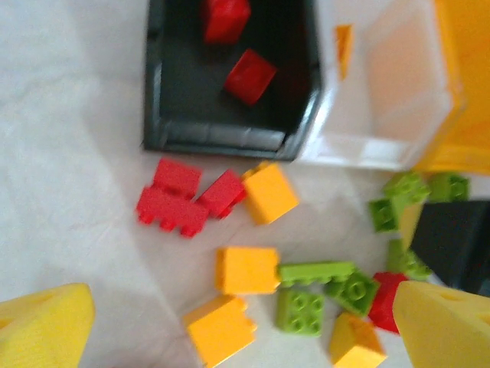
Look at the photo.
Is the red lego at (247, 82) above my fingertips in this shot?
yes
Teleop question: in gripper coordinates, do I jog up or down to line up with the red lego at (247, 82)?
up
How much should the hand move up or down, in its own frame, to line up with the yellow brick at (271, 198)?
down by 0.04 m
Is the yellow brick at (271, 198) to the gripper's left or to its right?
right
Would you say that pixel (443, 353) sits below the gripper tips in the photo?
yes
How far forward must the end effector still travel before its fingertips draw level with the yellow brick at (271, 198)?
approximately 0.14 m
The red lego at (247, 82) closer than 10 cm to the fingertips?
no
